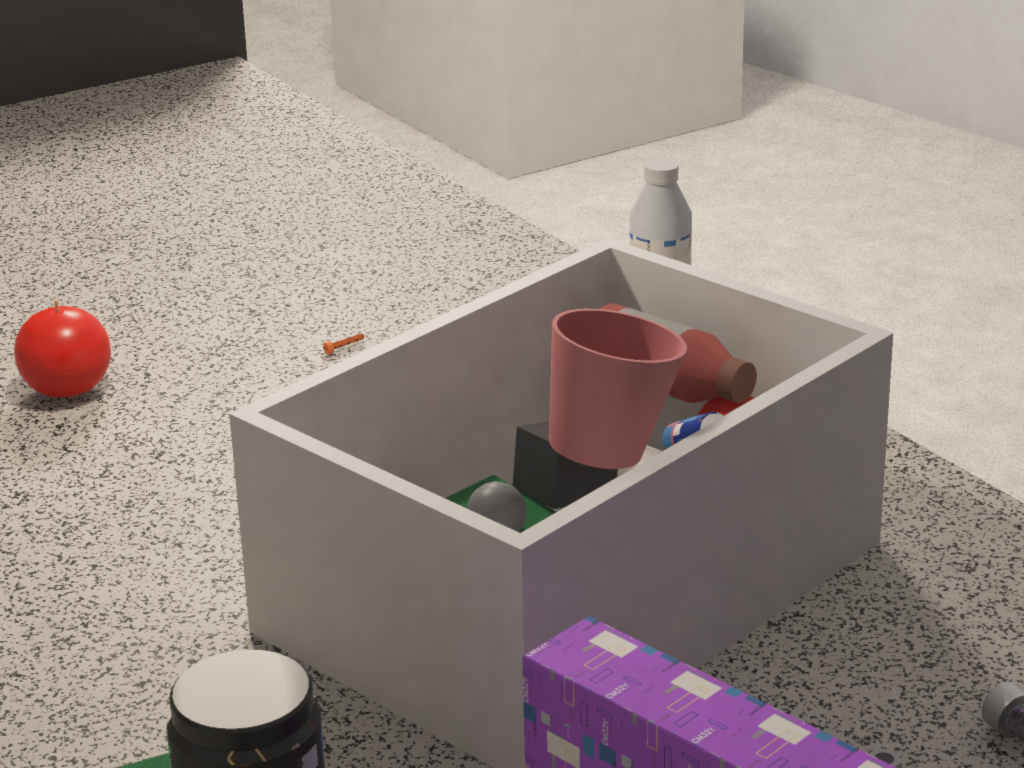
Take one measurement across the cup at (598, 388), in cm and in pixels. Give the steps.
Actual size ≈ 7.8 cm
Endpoints: (550, 387), (669, 391)
Size in the image = √((669 − 550)² + (391 − 387)²) = 119 px
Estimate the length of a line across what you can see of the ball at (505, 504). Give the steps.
Actual size ≈ 3.6 cm
Endpoints: (475, 490), (525, 513)
Size in the image = √((525 − 475)² + (513 − 490)²) = 55 px
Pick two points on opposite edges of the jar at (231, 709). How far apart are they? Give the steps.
Actual size ≈ 8.2 cm
Endpoints: (170, 709), (319, 709)
Size in the image = 319 − 170 = 149 px
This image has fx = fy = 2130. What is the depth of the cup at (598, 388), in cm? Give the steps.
Distance = focal length × actual size / size in the image = 2130 × 7.8 / 119 = 139.6 cm
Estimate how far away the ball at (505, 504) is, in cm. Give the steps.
Distance = focal length × actual size / size in the image = 2130 × 3.6 / 55 = 139.4 cm
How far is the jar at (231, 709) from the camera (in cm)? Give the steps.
Distance = focal length × actual size / size in the image = 2130 × 8.2 / 149 = 117.2 cm
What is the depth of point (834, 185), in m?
4.118
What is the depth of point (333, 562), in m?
1.367
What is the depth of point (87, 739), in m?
1.360
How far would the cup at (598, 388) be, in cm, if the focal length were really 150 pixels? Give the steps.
Distance = focal length × actual size / size in the image = 150 × 7.8 / 119 = 9.8 cm
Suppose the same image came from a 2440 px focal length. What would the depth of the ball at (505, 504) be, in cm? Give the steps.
Distance = focal length × actual size / size in the image = 2440 × 3.6 / 55 = 159.7 cm
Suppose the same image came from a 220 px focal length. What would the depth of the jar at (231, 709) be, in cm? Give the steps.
Distance = focal length × actual size / size in the image = 220 × 8.2 / 149 = 12.1 cm
